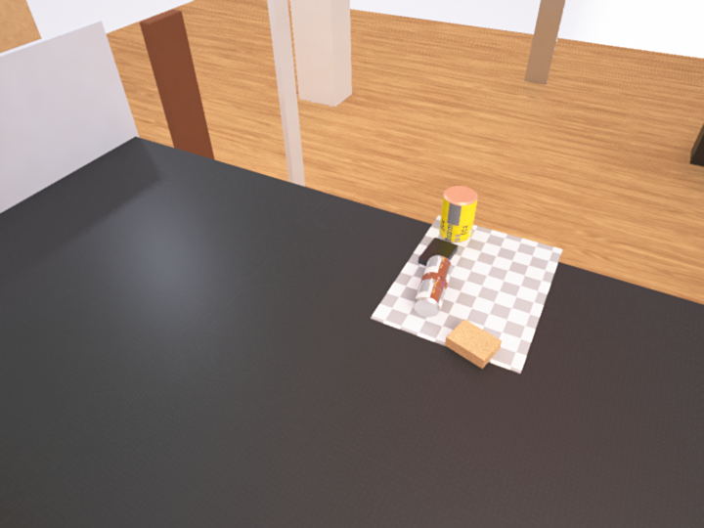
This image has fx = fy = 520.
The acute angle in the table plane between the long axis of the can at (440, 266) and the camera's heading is 20 deg.
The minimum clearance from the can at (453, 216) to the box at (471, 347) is 25 cm.
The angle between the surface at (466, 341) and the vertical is 89 deg.
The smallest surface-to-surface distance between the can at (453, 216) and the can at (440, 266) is 11 cm.
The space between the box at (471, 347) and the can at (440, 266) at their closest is 5 cm.
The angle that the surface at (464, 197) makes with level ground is 1 deg.
